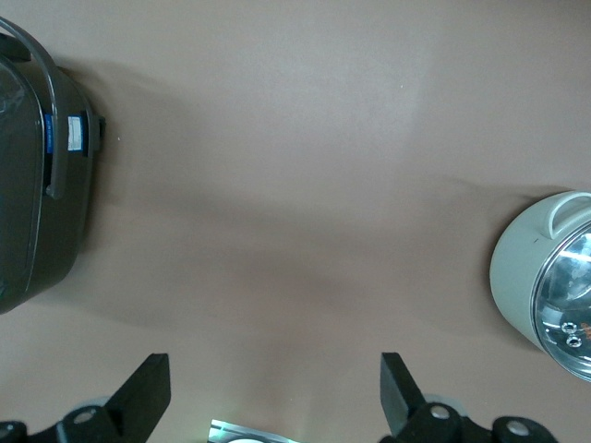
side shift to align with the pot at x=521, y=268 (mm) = right by 314
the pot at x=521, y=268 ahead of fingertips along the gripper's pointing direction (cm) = 31.9
